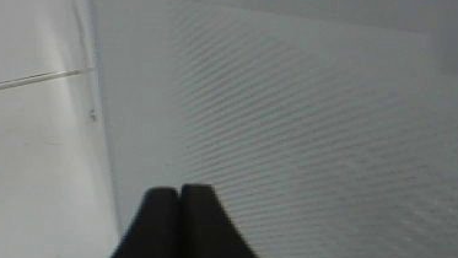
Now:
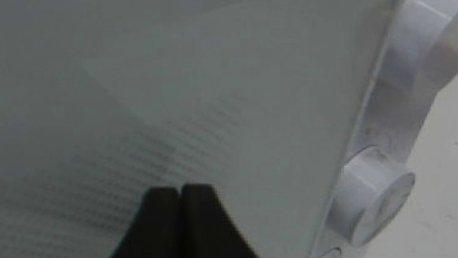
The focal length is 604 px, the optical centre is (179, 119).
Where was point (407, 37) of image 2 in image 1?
out of view
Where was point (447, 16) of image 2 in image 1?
out of view
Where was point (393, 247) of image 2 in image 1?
out of view
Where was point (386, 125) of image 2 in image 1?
out of view
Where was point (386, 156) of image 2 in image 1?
out of view
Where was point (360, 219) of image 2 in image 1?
out of view
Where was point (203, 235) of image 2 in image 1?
on the gripper
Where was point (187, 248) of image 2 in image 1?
on the gripper
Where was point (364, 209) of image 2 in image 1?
out of view
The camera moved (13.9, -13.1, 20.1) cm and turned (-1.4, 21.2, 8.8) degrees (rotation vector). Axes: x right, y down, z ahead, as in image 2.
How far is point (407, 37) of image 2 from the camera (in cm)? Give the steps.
In image 1: out of view, so can't triangulate
Depth: about 18.7 cm
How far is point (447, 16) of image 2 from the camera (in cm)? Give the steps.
In image 1: out of view, so can't triangulate
Depth: about 18.1 cm
